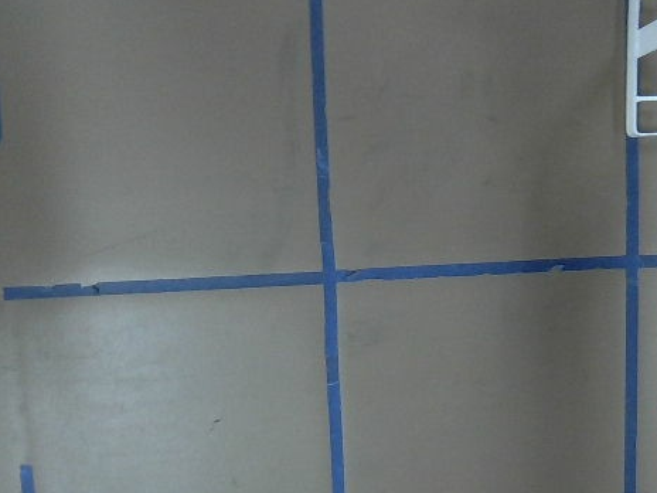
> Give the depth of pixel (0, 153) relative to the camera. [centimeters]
~51.0 centimeters
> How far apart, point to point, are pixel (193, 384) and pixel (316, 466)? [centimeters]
~11.8 centimeters
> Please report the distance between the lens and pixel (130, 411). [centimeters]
~52.2 centimeters
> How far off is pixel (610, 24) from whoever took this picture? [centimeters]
~49.2 centimeters
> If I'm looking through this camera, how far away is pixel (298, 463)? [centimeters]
~52.2 centimeters
